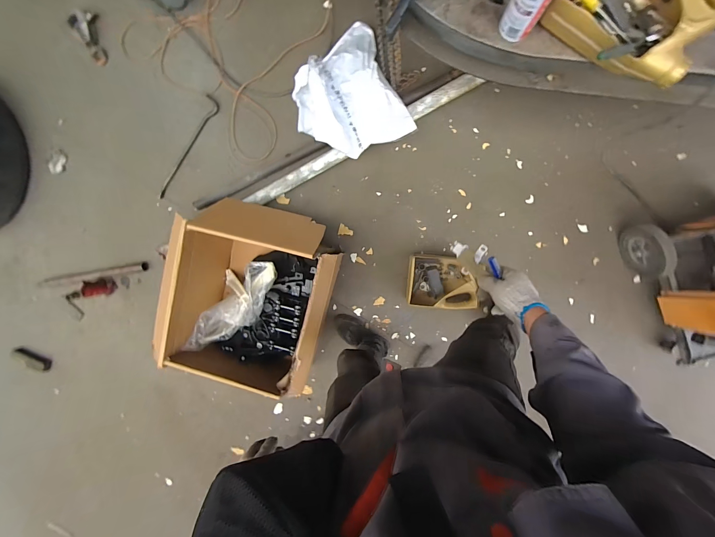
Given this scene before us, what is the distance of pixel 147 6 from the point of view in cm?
132.0

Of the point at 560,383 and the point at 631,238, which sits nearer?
the point at 560,383

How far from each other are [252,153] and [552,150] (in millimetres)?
1209

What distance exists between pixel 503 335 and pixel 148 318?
1.527 meters

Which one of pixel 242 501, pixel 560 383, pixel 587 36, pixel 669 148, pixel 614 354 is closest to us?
pixel 242 501

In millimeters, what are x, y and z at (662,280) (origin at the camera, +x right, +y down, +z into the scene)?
(1058, 42, 1069)

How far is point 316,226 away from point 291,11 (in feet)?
3.113

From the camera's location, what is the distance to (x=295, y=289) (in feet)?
3.977

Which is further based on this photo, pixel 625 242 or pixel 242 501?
pixel 625 242

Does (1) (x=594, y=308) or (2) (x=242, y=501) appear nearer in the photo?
(2) (x=242, y=501)

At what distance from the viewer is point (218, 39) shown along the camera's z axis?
1275 millimetres

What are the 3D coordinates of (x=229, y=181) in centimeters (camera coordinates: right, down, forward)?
(-55.3, -37.6, 132.8)

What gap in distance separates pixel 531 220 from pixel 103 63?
199.8 cm

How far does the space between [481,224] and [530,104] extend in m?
0.479

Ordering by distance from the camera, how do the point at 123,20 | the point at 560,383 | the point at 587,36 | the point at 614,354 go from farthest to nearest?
the point at 123,20 → the point at 614,354 → the point at 587,36 → the point at 560,383

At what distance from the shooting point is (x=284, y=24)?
1.308m

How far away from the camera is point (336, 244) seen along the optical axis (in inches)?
51.34

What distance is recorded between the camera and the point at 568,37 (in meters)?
0.637

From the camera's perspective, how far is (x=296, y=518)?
0.243 m

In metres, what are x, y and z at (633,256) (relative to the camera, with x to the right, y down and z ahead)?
(1.017, -0.045, 1.133)

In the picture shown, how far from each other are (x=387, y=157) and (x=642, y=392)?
4.426 ft

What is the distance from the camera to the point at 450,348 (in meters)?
0.715

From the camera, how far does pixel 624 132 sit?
1122 mm
